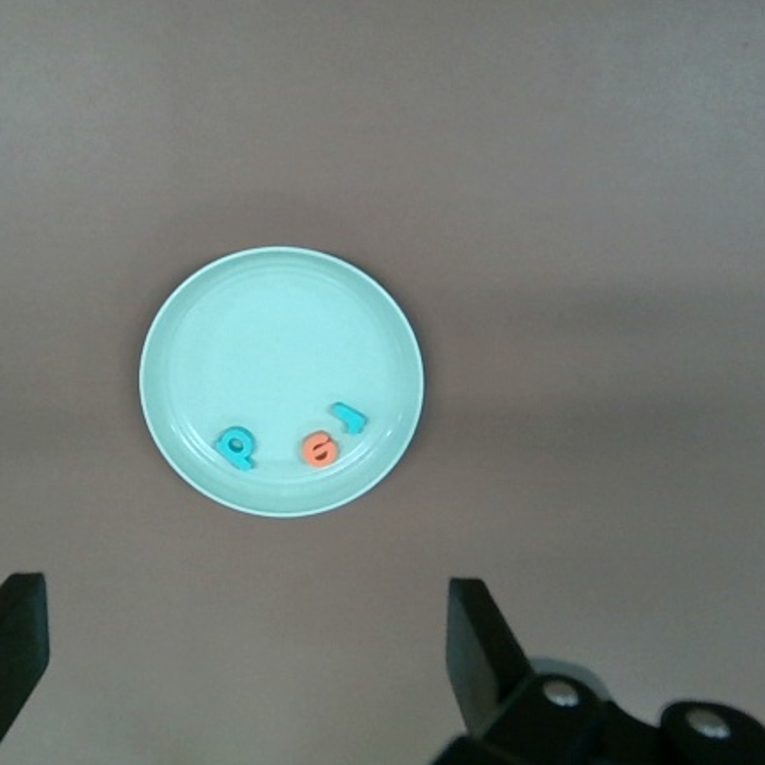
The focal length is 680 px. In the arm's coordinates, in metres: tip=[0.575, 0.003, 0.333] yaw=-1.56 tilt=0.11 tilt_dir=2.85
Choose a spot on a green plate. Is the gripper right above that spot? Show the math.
Green plate: at (259, 332)
Where the gripper would land: (294, 325)
Error right in the image ≈ -0.025 m
Error up in the image ≈ -0.005 m
Image right, in the arm's axes = (cos(yaw), sin(yaw)) = (cos(-1.56), sin(-1.56)) = (0.011, -1.000)
Image up, in the arm's axes = (-sin(yaw), cos(yaw)) = (1.000, 0.011)
Move = error right × image right + error up × image up = -0.025 × (0.011, -1.000) + (-0.005) × (1.000, 0.011) = (-0.005, 0.025) m
New position = tip + move = (0.575, 0.003) + (-0.005, 0.025) = (0.570, 0.028) m
Distance to move = √((-0.005)² + 0.025²) = 0.025 m
Lined up (within 0.02 m)? 0.025 ≥ 0.02, so no
